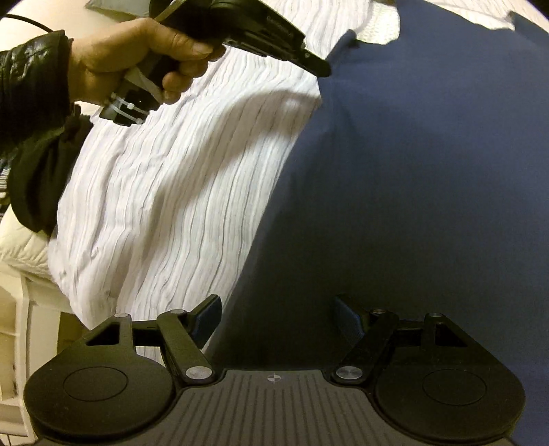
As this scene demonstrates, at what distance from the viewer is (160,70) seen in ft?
0.524

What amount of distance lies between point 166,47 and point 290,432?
22.6cm

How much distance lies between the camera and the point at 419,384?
48 mm

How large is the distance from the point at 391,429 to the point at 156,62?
0.246 m

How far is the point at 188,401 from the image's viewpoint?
46 millimetres

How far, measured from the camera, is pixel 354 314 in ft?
0.345

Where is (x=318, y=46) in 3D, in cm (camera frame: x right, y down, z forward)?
(5.7, -26.7, 27.6)

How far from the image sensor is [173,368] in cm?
6.1

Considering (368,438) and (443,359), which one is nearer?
(368,438)

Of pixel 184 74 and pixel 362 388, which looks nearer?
pixel 362 388

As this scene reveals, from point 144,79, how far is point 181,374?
0.688 feet

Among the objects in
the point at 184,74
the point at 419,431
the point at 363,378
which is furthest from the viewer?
the point at 184,74

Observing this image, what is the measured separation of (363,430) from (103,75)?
0.259 m

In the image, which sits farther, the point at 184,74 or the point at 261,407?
the point at 184,74

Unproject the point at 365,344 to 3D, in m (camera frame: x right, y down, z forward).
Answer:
(0.028, 0.033, 0.072)

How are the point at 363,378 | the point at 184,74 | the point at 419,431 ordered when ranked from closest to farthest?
the point at 419,431, the point at 363,378, the point at 184,74

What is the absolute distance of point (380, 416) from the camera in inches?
1.65

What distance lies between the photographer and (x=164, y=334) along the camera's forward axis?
77mm

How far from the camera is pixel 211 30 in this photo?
14.4 centimetres

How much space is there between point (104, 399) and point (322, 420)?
4.9 cm

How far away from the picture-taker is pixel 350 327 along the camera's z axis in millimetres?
108

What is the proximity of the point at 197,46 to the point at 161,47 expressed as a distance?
2.8cm

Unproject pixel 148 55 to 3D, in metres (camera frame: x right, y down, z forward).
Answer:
(-0.103, -0.147, 0.144)
